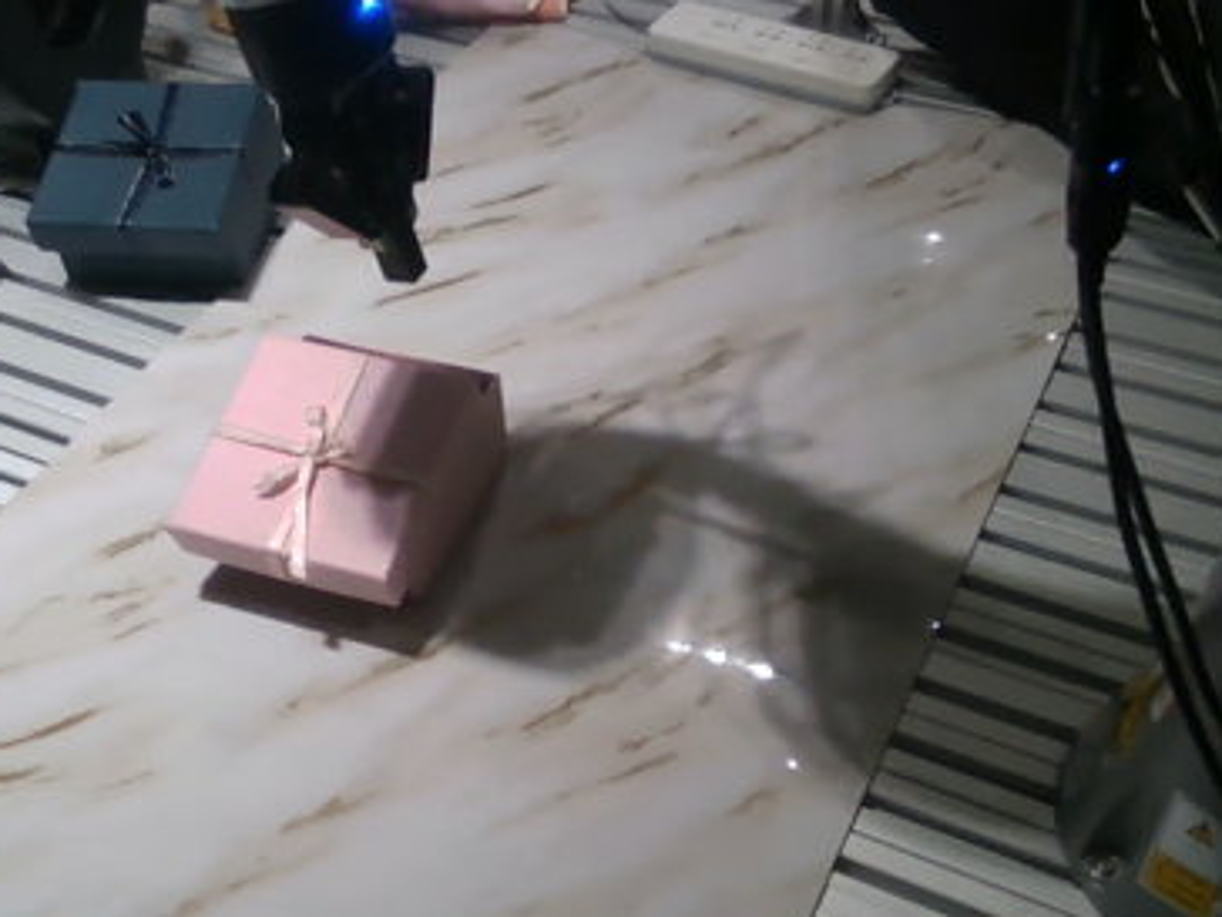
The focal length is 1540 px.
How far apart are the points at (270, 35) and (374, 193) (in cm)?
9.8
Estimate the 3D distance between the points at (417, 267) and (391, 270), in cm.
2.3
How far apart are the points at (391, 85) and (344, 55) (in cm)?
5.3
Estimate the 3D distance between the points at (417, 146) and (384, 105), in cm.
4.4
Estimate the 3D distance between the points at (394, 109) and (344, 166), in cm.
4.1
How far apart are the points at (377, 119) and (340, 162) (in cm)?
3.5
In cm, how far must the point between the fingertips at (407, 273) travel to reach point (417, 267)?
0.7
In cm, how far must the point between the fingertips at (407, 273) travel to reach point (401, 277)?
1.7
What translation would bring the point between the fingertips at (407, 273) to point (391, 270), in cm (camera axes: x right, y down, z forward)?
-0.6, 0.2, -2.1
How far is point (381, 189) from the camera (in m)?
0.78
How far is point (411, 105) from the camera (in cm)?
81.2
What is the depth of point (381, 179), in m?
0.78
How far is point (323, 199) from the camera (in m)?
0.75
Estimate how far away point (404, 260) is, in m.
0.82
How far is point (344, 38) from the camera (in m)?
0.71
